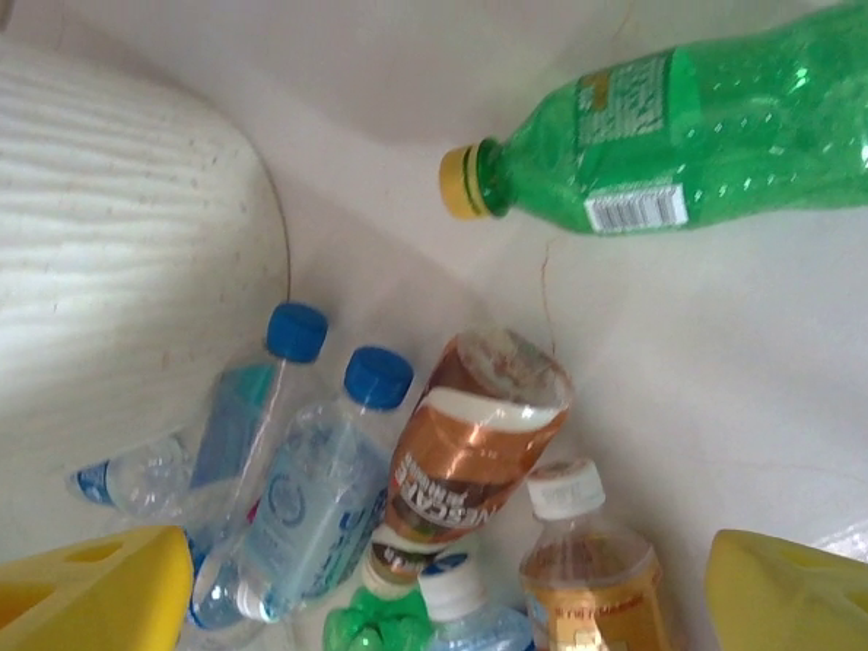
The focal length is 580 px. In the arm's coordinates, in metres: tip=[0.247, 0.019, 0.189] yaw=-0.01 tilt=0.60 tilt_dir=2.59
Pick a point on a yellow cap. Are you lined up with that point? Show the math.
Yellow cap: pixel (455, 183)
Going straight down, the gripper lands at: (655, 369)
Gap right in the picture ~ -0.074 m
Gap up in the picture ~ 0.076 m
Picture right, in the arm's axes = (cos(yaw), sin(yaw)) = (cos(-0.01), sin(-0.01)) = (1.000, -0.010)
Picture up, in the arm's axes = (-sin(yaw), cos(yaw)) = (0.010, 1.000)
Move = gap right * picture right + gap up * picture up = -0.074 * (1.000, -0.010) + 0.076 * (0.010, 1.000) = (-0.073, 0.077) m
New position = tip + move = (0.247, 0.019) + (-0.073, 0.077) = (0.174, 0.096) m
Distance to move = sqrt((-0.073)**2 + 0.077**2) = 0.106 m
Lined up (within 0.02 m)? 0.106 >= 0.02, so no
